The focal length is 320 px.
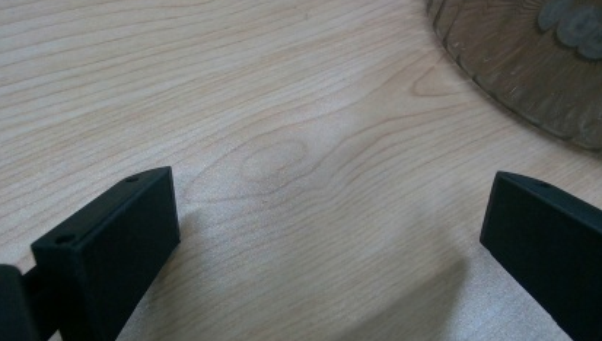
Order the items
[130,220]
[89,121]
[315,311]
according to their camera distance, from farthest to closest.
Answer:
1. [89,121]
2. [315,311]
3. [130,220]

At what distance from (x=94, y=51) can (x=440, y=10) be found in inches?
5.84

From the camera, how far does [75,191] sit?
99 millimetres

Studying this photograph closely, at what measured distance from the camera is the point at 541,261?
70mm

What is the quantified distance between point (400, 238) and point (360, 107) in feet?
0.174

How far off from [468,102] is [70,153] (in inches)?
5.93

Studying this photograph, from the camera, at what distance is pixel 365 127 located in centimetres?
12.0

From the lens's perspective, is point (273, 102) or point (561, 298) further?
point (273, 102)

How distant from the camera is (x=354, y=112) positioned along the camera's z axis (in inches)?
4.85

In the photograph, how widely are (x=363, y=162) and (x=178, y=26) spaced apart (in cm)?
10.0

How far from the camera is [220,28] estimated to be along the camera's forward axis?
14.0cm

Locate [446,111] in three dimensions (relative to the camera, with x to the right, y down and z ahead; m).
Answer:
(0.059, -0.024, 0.127)

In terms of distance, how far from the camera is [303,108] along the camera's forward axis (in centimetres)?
12.2

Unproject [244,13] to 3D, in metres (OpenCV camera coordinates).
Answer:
(-0.026, -0.072, 0.145)

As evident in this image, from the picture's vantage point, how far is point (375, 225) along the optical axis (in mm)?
102

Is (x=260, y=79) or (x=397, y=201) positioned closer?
(x=397, y=201)

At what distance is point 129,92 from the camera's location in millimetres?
119

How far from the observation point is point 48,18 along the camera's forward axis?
13.4 cm

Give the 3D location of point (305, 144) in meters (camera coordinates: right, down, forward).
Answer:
(0.002, -0.009, 0.114)

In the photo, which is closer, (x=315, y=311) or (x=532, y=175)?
(x=315, y=311)

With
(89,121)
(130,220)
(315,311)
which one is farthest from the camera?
(89,121)

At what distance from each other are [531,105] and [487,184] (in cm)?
3.8
